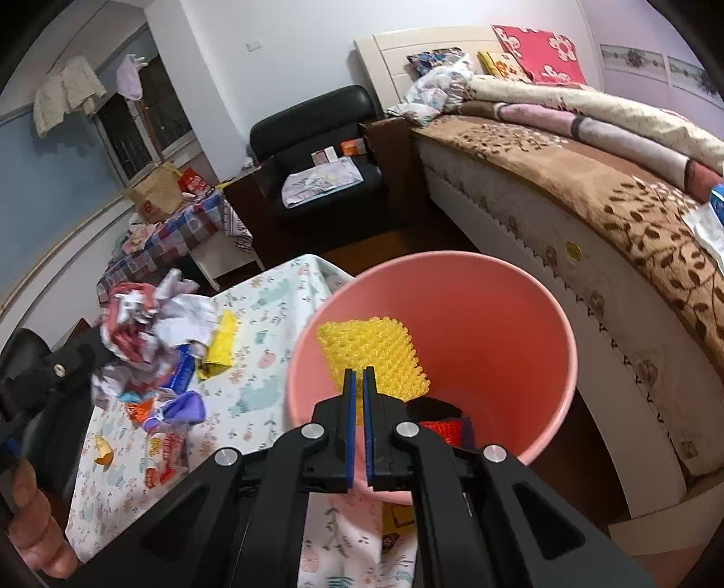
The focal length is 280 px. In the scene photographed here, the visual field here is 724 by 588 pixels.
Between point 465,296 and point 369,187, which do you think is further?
point 369,187

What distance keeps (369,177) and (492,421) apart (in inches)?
43.98

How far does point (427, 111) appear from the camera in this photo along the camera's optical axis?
98.7 centimetres

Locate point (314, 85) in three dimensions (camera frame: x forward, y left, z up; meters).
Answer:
(1.364, 0.296, 1.432)

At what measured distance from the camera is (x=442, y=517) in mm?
45

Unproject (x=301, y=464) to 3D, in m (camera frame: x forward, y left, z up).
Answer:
(0.063, 0.015, -0.041)

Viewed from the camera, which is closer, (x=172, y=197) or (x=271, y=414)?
(x=271, y=414)

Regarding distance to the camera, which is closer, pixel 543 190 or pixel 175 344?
pixel 175 344

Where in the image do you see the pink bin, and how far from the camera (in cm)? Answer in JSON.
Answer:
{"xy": [534, 316], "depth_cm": 20.1}

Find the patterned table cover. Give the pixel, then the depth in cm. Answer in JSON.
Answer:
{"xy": [281, 298], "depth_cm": 36.1}

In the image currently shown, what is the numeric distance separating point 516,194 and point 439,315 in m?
0.435

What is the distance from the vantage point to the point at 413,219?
51.41 inches

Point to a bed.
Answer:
(588,190)

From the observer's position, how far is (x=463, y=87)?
906mm

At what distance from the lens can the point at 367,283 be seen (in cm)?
27.5

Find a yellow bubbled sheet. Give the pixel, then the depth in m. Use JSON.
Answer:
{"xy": [380, 348], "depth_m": 0.143}

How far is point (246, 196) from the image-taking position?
1146mm

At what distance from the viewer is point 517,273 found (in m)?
0.211

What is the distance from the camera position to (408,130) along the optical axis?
103.1 cm

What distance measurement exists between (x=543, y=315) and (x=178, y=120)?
237.8 cm

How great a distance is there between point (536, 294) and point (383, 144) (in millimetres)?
1111
